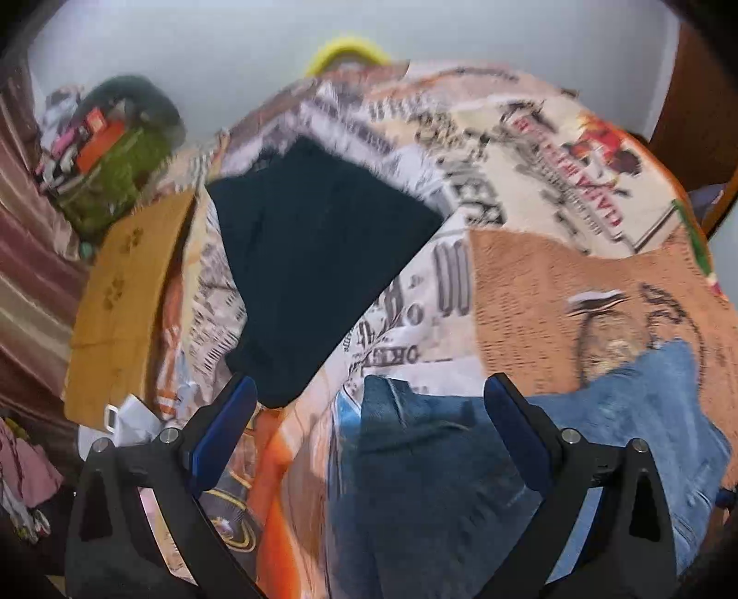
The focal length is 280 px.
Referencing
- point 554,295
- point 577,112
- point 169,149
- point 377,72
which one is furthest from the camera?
point 169,149

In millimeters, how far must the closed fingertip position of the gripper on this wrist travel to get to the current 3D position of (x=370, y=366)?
60

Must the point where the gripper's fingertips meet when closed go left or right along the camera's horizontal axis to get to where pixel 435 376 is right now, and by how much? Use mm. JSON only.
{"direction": "right", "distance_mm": 44}

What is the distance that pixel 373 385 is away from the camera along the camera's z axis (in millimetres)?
176

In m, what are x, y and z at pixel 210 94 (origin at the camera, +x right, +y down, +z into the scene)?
(-0.748, -0.951, 0.916)

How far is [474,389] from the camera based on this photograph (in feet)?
0.567

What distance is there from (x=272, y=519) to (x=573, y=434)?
208mm

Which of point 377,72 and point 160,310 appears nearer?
point 160,310

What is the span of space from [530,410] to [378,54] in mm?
1366

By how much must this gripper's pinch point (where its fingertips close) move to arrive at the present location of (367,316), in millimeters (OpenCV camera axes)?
(-1, -20, 85)

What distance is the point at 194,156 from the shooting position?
615 millimetres

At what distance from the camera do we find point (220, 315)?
302mm

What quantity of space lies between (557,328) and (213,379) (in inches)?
13.13

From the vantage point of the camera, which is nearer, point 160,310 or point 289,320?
point 289,320

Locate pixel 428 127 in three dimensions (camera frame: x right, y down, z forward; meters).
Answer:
(0.094, -0.275, 0.396)

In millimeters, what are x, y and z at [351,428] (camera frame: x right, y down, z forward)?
(-12, 81, 162)

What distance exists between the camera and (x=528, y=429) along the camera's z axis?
69mm

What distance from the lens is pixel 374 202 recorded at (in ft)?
0.799

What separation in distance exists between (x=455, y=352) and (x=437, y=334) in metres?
0.019

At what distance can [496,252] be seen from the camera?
21.2 centimetres

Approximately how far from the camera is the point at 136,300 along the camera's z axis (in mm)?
367

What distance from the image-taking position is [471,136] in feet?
1.200

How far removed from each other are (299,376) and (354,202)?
169mm

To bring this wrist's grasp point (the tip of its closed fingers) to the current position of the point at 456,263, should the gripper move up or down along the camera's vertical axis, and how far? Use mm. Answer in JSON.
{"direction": "up", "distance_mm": 60}

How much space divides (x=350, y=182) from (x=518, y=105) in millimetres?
367

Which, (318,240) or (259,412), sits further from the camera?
(318,240)

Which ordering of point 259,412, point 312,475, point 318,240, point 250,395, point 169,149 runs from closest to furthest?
point 250,395 → point 312,475 → point 259,412 → point 318,240 → point 169,149
